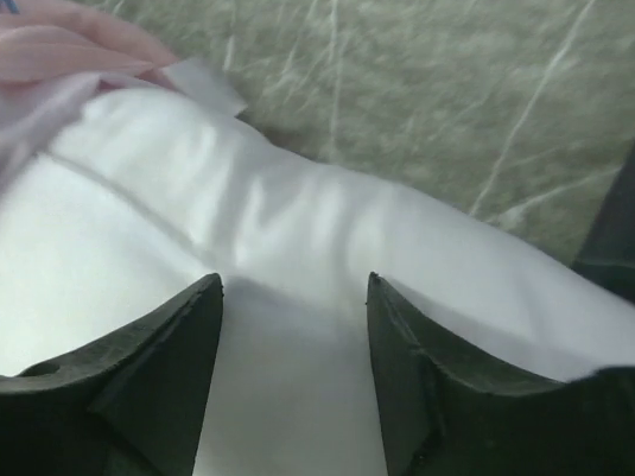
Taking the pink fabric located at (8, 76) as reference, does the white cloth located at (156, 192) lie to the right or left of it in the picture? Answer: right
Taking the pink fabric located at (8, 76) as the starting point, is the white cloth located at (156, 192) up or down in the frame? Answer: down
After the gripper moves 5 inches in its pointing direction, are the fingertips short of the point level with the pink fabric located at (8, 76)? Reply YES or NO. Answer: NO
